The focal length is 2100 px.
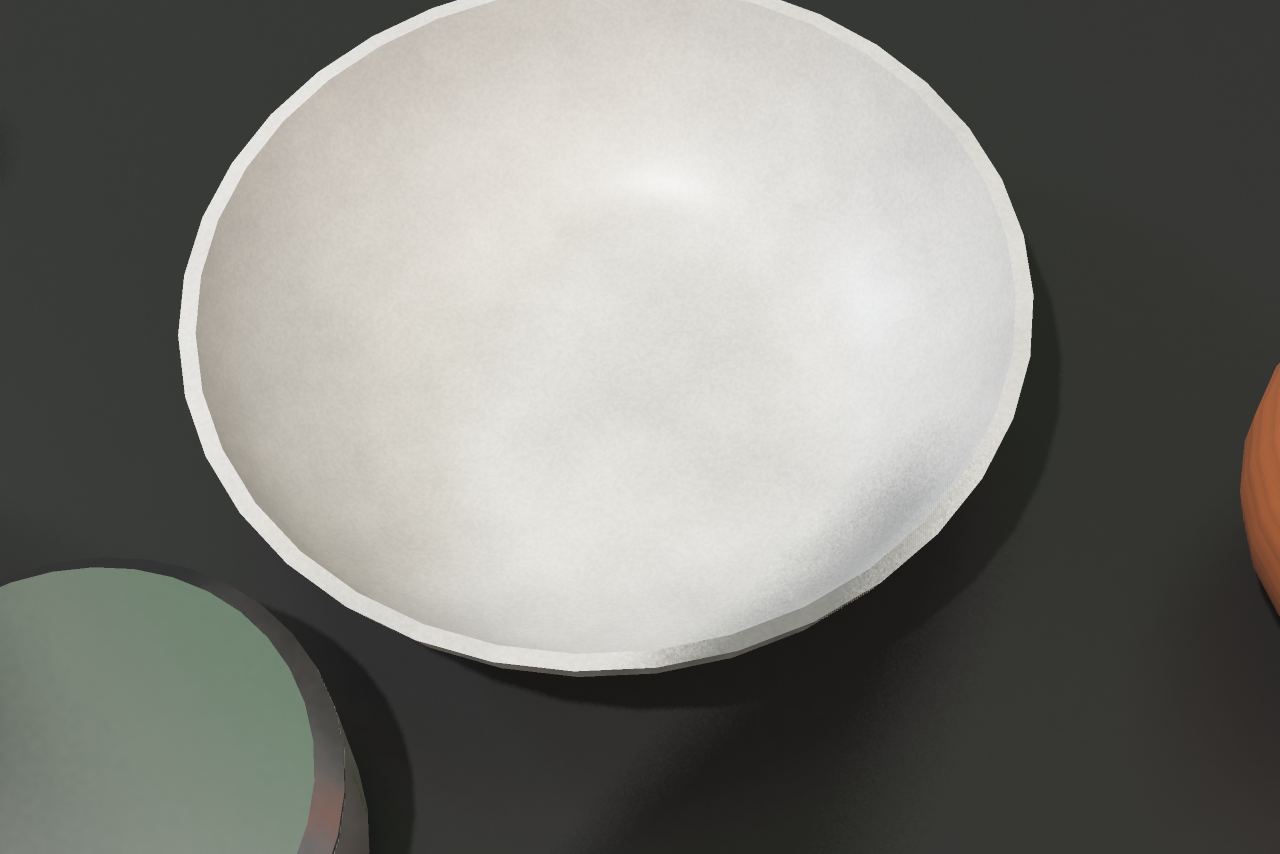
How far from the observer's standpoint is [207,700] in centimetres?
32.9

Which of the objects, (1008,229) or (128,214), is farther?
(128,214)

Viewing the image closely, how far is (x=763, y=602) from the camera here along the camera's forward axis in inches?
14.01

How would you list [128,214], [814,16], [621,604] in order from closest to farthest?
1. [621,604]
2. [814,16]
3. [128,214]

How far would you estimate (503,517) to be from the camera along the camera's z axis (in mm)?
380

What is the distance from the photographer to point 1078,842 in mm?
348

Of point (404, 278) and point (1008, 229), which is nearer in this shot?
point (1008, 229)

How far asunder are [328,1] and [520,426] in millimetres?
121

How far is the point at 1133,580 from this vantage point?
1.226 feet

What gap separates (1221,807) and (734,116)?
0.158 metres

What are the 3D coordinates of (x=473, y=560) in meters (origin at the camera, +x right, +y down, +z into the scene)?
(-0.029, 0.024, 0.373)

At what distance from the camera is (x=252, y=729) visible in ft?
1.069

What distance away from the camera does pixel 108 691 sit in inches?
12.99

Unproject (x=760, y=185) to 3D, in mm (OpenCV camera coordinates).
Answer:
(23, -47, 410)

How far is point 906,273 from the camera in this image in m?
0.391

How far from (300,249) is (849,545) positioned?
0.385 feet

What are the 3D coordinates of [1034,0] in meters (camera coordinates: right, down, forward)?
(0.084, -0.091, 0.448)

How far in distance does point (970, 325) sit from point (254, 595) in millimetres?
137

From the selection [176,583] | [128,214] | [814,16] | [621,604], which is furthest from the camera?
[128,214]

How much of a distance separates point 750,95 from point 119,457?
0.139 meters

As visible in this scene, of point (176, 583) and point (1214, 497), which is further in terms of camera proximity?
point (1214, 497)

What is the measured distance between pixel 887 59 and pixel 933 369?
0.195 feet

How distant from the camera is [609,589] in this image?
37.0 centimetres
